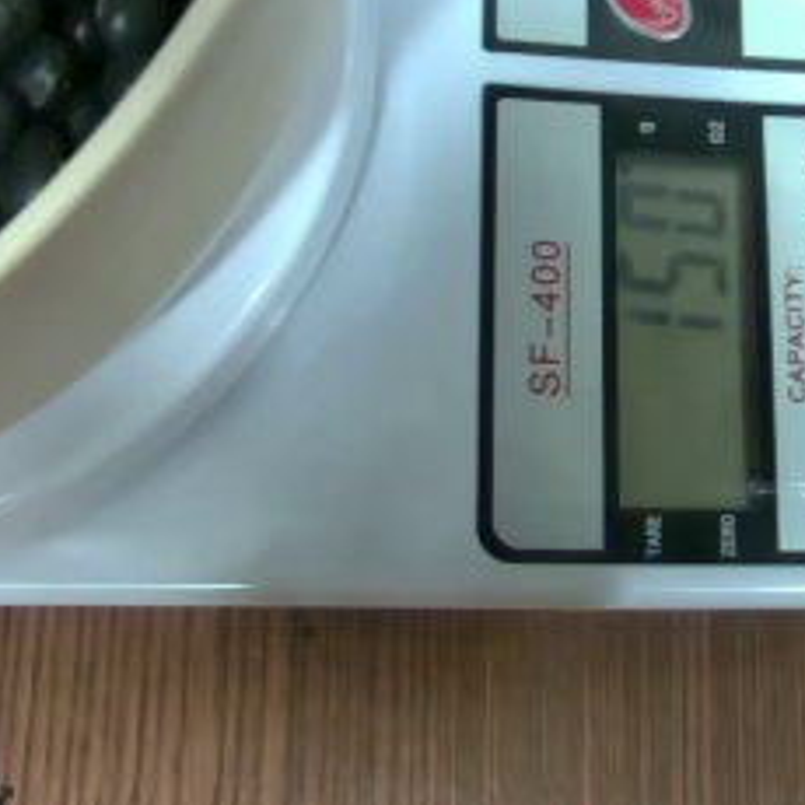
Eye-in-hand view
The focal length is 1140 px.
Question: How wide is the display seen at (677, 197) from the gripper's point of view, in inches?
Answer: It measures about 0.7 inches.

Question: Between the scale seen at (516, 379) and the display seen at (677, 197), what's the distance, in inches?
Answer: Somewhere around 1.4 inches.

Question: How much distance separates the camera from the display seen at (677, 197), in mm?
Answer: Somewhere near 164 millimeters.

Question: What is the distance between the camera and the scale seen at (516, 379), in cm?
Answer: Looks like 15.6 centimeters.

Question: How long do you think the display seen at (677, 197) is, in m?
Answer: Somewhere around 0.051 meters.

